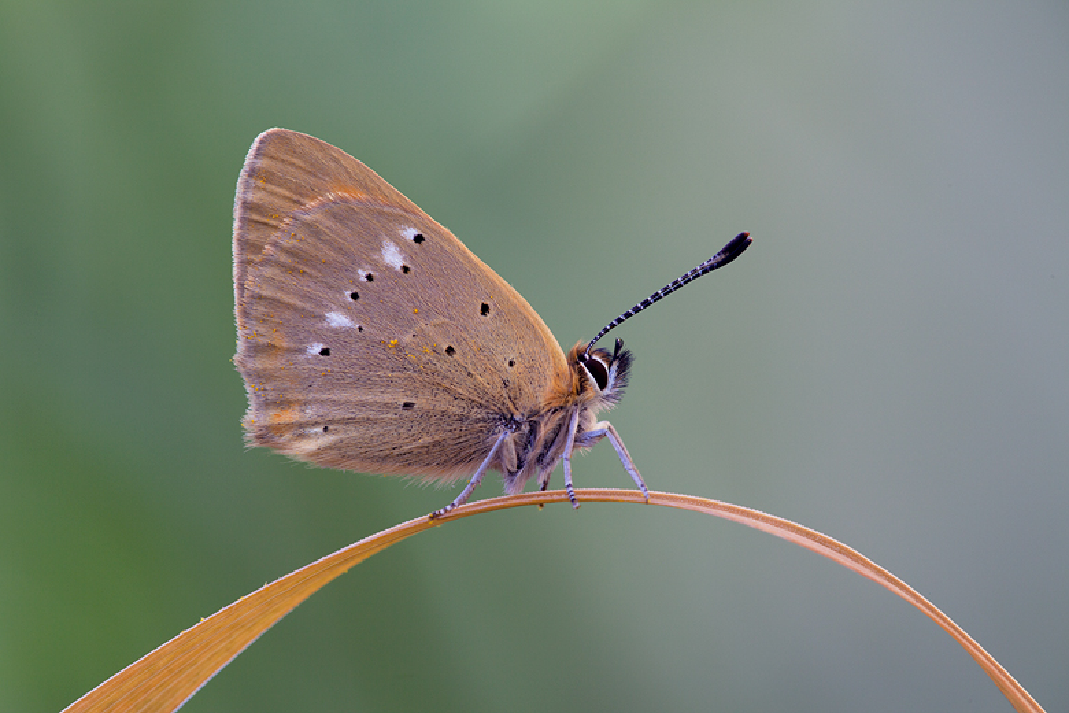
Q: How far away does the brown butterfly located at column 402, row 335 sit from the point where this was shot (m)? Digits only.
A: 0.032
